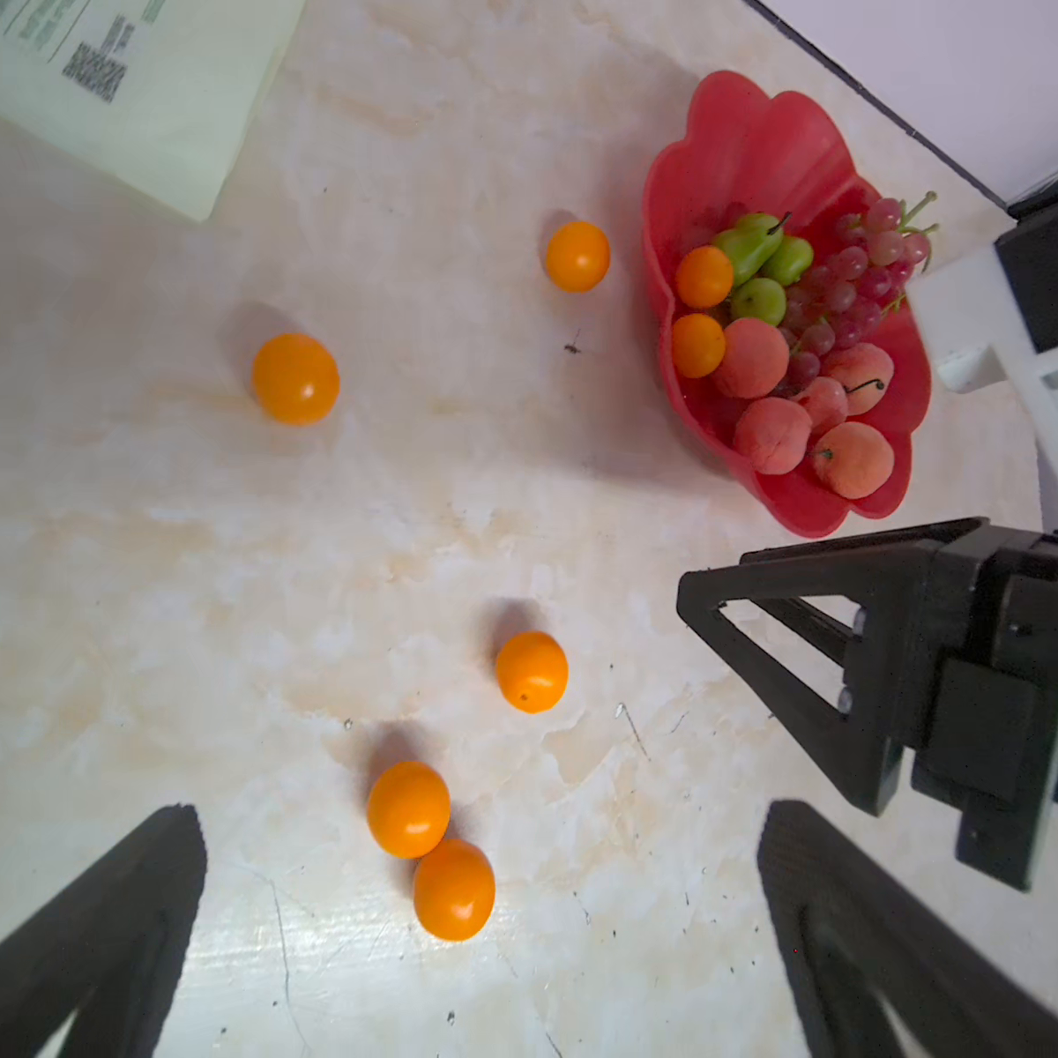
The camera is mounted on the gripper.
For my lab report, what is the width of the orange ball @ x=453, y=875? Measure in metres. That'd be about 0.032 m.
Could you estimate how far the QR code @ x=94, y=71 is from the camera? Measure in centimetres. It's 21.1 cm away.
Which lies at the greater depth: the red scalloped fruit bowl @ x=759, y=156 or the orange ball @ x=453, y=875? The red scalloped fruit bowl lies farther out.
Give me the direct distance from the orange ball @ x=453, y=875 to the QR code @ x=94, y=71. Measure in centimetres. I'd say 30.8 cm.
